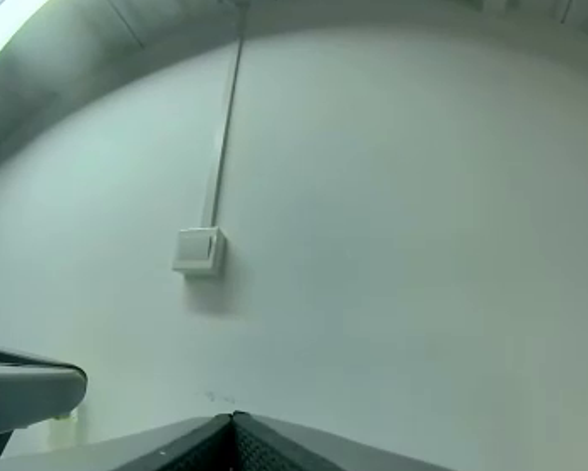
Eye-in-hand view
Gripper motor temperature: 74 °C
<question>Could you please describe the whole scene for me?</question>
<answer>The view looks up at a plain, pale wall with a square white switch on it and a narrow strip of trunking running up from the switch towards the ceiling. A rounded grey object juts in at the lower left, and dark gripper fingers are visible at the bottom edge. A bright light shows in the top left corner.</answer>
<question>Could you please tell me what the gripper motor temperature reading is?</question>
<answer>74 °C</answer>
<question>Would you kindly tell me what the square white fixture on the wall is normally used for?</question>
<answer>Turning lights on and off.</answer>
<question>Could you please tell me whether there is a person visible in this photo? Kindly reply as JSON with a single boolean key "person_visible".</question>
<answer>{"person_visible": false}</answer>
<question>When you look at this photo, can you tell me which of the two, the spot at pixel (85, 71) or the wall switch at pixel (195, 249), is positioned farther away from the camera that took it?</question>
<answer>the spot at pixel (85, 71)</answer>
